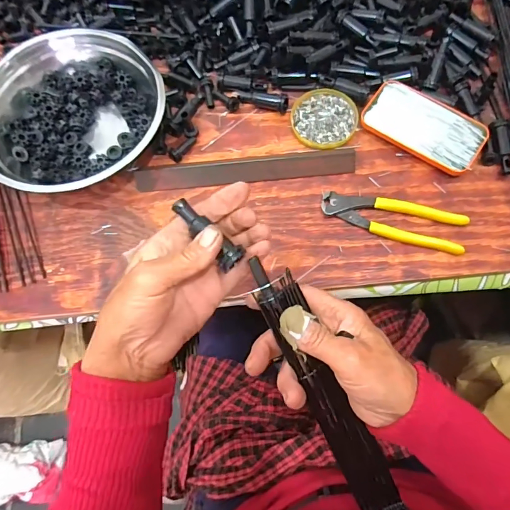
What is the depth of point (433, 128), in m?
0.470
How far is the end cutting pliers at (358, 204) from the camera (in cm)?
45.0
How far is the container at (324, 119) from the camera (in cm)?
49.7
